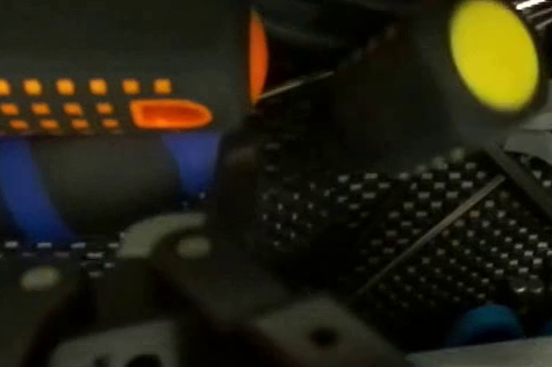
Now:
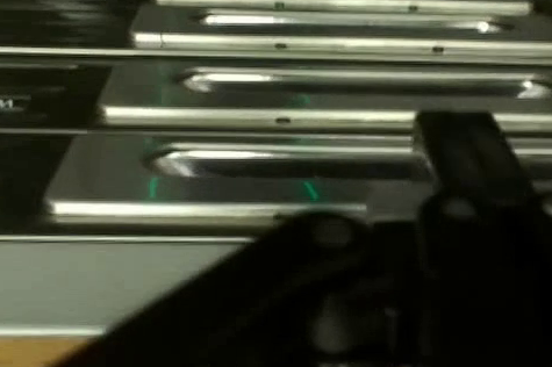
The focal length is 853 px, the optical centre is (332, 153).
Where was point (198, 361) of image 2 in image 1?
on the gripper
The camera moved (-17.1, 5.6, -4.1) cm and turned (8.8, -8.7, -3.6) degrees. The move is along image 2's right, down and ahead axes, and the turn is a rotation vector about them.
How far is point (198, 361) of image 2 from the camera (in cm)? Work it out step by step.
Same point in image 1: it moves with the camera, so can't triangulate
Depth: about 9.5 cm
